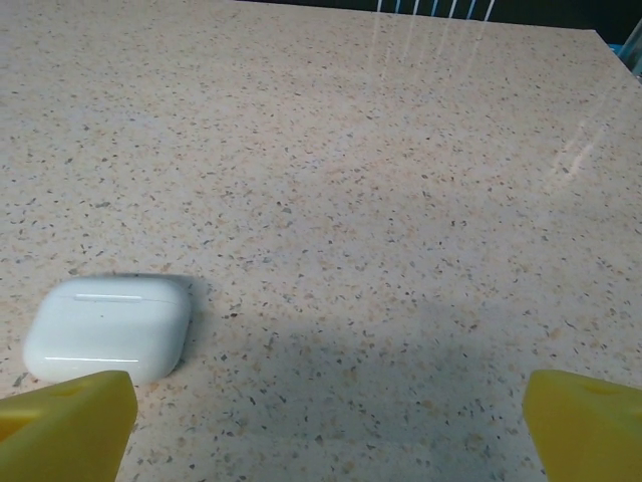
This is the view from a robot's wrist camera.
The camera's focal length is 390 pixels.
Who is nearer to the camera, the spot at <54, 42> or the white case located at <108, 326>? white case located at <108, 326>
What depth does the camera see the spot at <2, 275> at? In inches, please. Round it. 7
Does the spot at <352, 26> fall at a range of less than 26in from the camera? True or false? True
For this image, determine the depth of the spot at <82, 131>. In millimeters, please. 253
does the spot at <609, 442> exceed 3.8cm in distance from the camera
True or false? True
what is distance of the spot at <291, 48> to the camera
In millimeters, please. 337
